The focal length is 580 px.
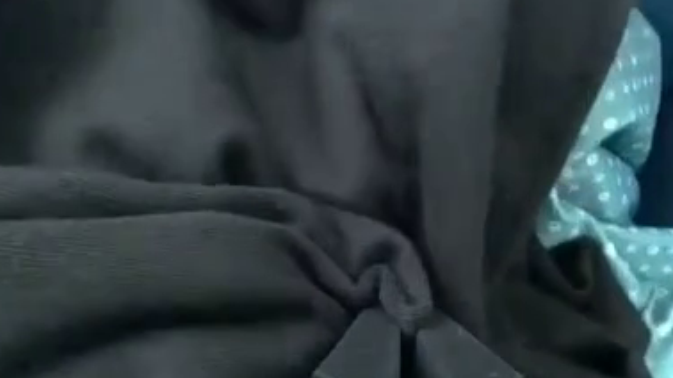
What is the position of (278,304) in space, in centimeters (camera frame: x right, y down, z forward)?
(-1.0, 2.0, 10.1)

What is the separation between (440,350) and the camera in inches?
3.20

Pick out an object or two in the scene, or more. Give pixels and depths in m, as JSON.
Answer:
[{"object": "black cloth", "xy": [130, 254], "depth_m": 0.099}]

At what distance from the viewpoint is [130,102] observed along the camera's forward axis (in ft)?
0.399

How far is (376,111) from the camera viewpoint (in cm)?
11.3

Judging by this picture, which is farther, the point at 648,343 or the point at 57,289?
the point at 648,343

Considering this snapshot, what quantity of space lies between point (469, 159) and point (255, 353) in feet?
0.170

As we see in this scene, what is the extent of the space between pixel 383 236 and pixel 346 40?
1.56 inches

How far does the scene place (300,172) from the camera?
0.117 meters

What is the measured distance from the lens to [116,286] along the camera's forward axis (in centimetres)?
9.7

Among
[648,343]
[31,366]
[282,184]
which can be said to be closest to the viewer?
[31,366]

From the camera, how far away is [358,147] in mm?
113

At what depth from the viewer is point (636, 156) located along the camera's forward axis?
0.179 meters

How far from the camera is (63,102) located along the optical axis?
0.126 meters

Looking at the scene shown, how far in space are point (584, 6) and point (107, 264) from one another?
0.349ft

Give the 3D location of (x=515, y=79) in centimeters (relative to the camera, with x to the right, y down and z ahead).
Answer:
(3.7, -2.2, 12.0)
